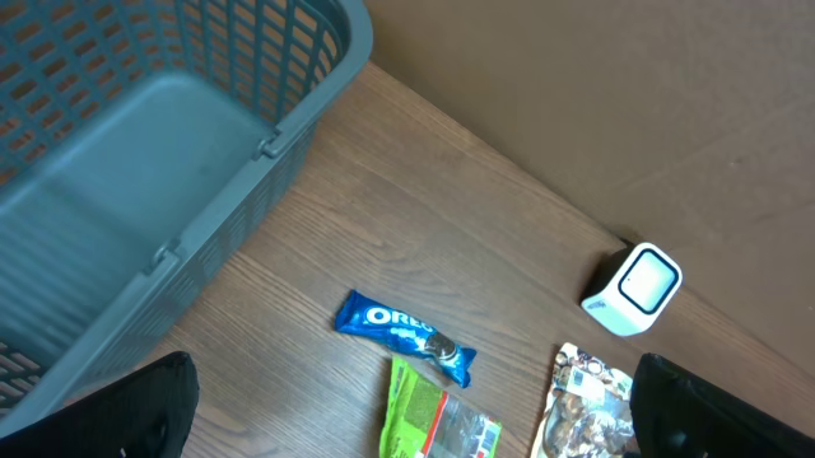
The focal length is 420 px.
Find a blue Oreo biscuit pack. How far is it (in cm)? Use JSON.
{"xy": [369, 319], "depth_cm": 51.9}
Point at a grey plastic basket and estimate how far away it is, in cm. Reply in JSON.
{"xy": [168, 96], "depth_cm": 53.7}
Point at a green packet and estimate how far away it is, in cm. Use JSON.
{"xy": [434, 428], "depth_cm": 49.8}
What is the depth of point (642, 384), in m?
0.084
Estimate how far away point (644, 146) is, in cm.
57.1
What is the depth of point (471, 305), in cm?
60.1
